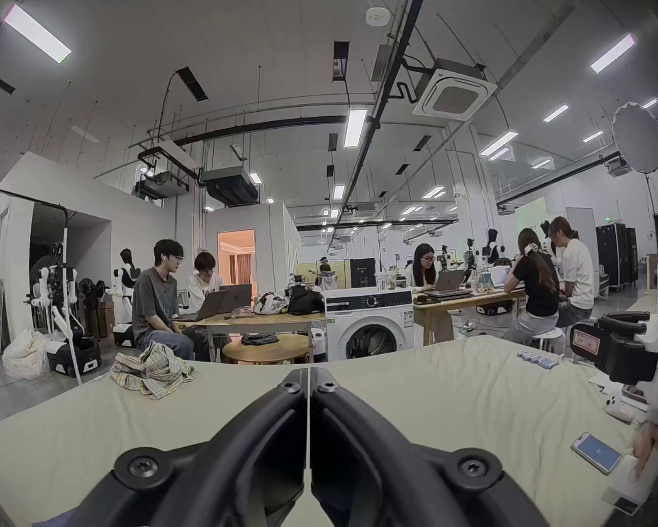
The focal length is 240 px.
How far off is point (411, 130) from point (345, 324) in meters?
7.08

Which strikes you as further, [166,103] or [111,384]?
[166,103]

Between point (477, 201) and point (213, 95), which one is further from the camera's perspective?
point (477, 201)

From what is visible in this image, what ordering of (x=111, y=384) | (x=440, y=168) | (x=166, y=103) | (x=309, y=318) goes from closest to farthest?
(x=111, y=384) < (x=309, y=318) < (x=166, y=103) < (x=440, y=168)

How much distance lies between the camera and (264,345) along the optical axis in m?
1.86

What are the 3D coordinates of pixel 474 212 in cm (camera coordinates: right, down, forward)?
(407.9, -141.2, 578.3)

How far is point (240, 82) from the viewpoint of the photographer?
3879mm

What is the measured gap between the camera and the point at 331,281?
6016mm

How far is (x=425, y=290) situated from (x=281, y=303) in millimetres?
1288

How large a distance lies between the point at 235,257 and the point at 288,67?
197.96 inches

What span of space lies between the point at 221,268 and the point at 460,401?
645.6 cm

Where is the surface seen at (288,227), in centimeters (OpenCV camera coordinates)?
(-121.2, -109.5, 708.7)

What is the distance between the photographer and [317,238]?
827.2 centimetres

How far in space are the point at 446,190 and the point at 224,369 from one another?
7855 millimetres

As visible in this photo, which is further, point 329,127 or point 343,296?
point 329,127

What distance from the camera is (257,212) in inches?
245.85

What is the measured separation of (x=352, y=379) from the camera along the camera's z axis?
0.86 m

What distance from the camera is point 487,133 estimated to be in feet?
18.82

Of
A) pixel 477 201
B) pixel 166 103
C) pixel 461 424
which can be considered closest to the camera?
pixel 461 424

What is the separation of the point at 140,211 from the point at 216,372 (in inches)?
211.84

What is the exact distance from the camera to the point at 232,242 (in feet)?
20.69

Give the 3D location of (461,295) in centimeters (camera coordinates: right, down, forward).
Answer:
(96.4, 22.2, 154.1)

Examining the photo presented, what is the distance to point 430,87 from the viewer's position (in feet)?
7.87
